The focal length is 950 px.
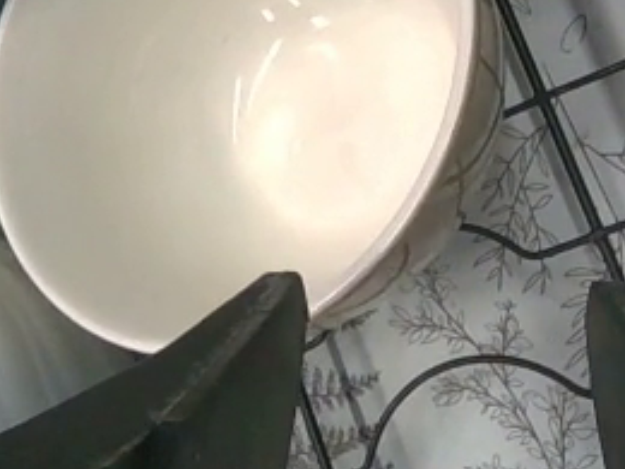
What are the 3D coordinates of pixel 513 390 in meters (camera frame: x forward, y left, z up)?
(0.250, -0.054, -0.042)

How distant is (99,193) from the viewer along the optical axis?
214mm

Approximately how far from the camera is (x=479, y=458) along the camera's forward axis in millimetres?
255

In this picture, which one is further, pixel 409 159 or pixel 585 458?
pixel 585 458

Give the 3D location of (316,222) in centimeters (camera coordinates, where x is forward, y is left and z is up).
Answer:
(21.2, -0.1, 0.3)

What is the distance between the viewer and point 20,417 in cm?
21.0

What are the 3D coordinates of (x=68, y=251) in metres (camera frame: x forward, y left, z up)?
(0.206, 0.050, -0.003)

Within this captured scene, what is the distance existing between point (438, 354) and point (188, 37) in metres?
0.11

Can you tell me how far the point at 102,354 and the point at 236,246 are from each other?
1.78 inches

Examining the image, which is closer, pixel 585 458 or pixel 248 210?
pixel 248 210

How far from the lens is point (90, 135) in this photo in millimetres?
217

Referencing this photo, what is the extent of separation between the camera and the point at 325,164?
8.38 inches

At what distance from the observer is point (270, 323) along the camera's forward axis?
12.9 cm

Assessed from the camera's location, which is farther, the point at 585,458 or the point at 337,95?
the point at 585,458

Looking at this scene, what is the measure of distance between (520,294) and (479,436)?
0.132 feet

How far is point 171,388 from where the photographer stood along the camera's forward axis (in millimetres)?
102

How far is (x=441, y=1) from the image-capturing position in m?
0.18

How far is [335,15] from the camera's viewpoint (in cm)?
20.8

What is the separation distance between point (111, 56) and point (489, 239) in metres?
0.11

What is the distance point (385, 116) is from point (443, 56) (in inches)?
0.83
